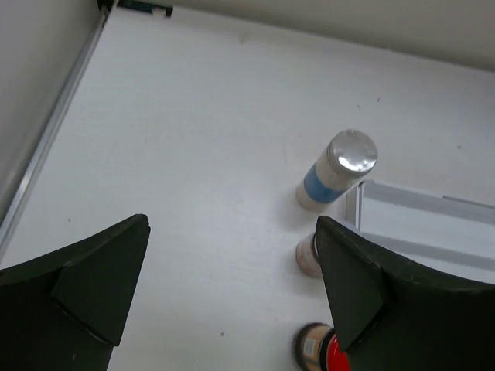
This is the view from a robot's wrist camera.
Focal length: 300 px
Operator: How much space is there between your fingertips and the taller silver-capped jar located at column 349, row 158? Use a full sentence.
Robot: The taller silver-capped jar located at column 349, row 158 is located 25 cm from the end effector's fingertips.
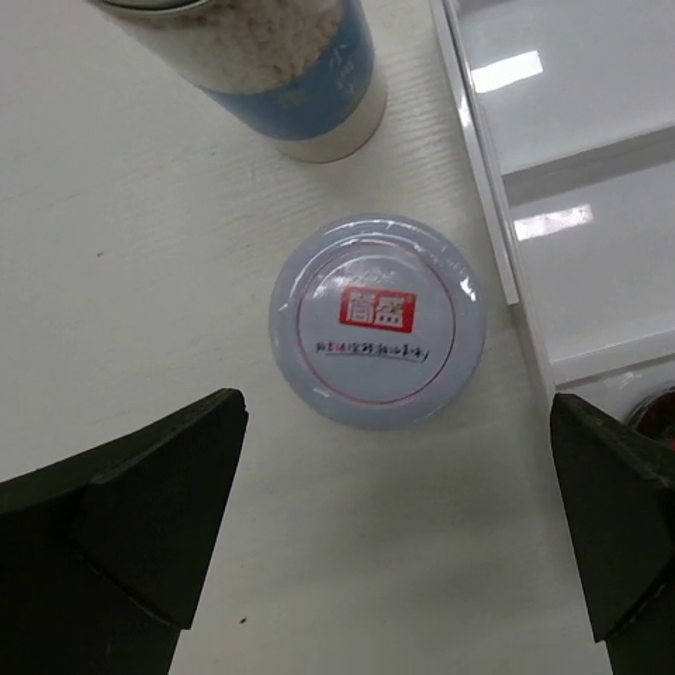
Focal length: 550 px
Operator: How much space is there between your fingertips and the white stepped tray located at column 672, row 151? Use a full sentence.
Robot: The white stepped tray located at column 672, row 151 is located 17 cm from the end effector's fingertips.
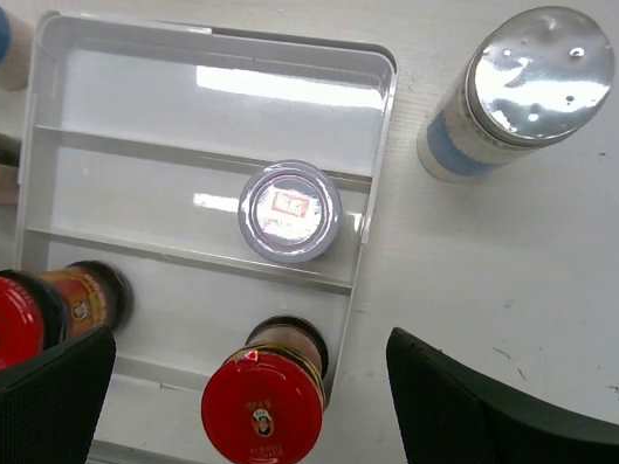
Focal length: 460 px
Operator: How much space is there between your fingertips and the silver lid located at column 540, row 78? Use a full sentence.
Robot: The silver lid located at column 540, row 78 is located 17 cm from the end effector's fingertips.
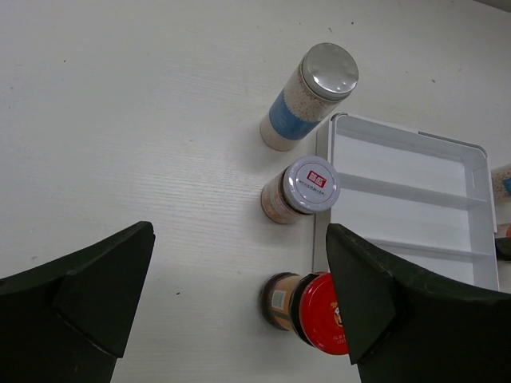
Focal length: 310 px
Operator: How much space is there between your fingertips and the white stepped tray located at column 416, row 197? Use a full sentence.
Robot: The white stepped tray located at column 416, row 197 is located 41 cm from the end effector's fingertips.
